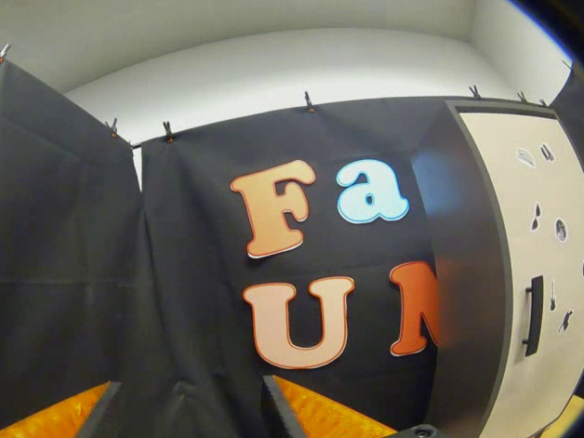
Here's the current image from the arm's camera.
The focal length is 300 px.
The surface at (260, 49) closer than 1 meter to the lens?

no

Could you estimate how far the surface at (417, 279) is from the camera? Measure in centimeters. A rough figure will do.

84 centimeters, roughly.

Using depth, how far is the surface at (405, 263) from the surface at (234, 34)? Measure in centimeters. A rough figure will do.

They're about 215 centimeters apart.

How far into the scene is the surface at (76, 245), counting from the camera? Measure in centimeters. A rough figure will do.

55 centimeters.

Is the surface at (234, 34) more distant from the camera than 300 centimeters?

no

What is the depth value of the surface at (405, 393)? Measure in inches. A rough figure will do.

Roughly 30 inches from the viewpoint.

